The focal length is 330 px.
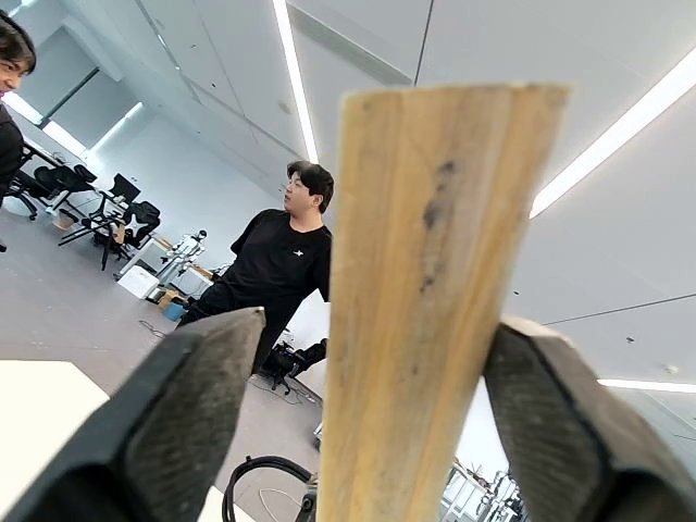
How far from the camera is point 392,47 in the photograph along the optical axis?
5.933ft

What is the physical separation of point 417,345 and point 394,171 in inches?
1.57

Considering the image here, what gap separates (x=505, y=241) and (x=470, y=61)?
198.7 centimetres

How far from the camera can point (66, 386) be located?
0.531 m

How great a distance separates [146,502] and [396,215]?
0.221 feet

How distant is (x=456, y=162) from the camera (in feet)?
0.205

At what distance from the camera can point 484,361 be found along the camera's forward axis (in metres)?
0.085

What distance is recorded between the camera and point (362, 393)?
85mm

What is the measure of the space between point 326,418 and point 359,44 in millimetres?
2322

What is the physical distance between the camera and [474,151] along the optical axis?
0.062 metres

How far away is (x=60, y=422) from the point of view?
0.453 metres

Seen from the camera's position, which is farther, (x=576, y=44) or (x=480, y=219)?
(x=576, y=44)

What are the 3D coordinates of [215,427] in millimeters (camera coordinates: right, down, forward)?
(-31, 31, 73)

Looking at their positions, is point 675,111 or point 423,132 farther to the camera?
point 675,111

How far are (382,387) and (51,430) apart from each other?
56.4 centimetres

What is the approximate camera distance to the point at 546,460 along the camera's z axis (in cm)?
6.0

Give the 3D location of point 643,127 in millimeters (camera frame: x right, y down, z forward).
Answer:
(1248, -703, 1436)

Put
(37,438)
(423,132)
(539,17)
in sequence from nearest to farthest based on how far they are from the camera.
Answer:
(423,132), (37,438), (539,17)

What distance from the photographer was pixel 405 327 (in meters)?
0.079

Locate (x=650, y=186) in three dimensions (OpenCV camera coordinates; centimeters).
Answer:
(145.3, -50.5, 163.4)

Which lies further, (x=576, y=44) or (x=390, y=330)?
(x=576, y=44)

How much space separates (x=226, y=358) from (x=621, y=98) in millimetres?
1927

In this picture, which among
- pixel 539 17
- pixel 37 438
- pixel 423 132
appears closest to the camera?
pixel 423 132
